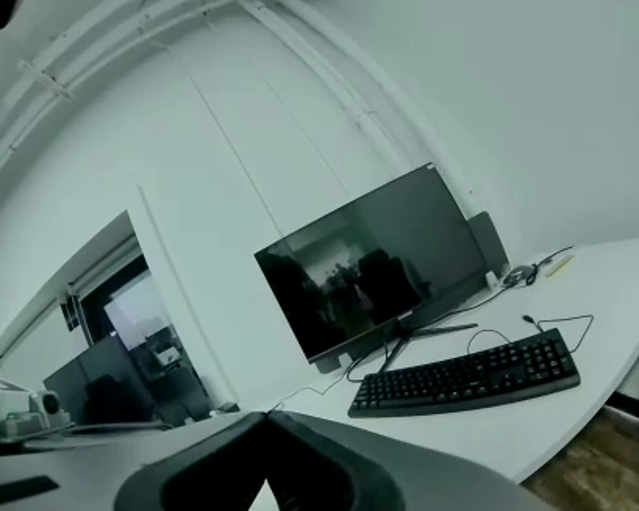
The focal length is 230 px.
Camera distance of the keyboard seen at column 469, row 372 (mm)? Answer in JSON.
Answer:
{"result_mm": 394}
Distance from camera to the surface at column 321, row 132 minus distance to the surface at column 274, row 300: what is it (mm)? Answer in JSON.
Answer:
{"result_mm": 135}
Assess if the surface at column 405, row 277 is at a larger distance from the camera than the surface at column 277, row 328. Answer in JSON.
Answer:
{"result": false}
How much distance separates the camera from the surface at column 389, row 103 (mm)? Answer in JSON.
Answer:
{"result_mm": 1048}
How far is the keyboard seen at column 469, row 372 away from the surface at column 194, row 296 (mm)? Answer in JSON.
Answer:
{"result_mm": 936}
